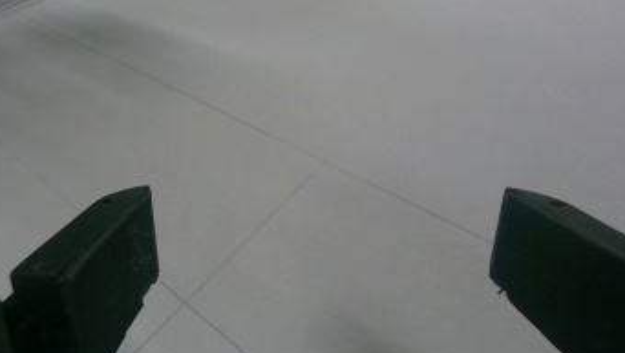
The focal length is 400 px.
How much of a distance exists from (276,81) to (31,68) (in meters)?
0.180

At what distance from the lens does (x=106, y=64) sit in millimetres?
269

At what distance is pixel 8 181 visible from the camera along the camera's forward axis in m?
0.196

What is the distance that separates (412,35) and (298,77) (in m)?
0.088

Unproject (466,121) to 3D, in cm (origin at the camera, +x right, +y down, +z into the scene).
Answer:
(8.1, -2.9, 21.5)

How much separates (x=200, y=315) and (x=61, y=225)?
0.084m

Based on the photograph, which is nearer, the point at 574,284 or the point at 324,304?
the point at 574,284

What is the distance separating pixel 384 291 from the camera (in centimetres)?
15.1

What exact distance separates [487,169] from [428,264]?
0.203ft

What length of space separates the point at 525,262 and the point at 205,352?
107mm

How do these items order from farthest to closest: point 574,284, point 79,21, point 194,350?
1. point 79,21
2. point 194,350
3. point 574,284

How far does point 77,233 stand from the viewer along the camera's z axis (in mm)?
68

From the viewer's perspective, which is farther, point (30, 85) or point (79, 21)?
point (79, 21)

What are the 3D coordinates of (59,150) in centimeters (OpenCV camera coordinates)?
(-14.0, -1.4, 21.1)

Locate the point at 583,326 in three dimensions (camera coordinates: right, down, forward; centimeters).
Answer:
(4.9, 2.7, 7.4)

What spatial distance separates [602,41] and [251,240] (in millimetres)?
254

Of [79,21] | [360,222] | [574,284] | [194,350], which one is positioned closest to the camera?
[574,284]

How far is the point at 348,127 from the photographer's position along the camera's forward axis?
21.5 cm

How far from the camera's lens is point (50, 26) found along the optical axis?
312 mm

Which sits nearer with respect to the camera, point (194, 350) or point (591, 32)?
point (194, 350)

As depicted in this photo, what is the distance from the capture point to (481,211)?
6.90 inches

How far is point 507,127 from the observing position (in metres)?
0.211

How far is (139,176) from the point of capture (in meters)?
0.196
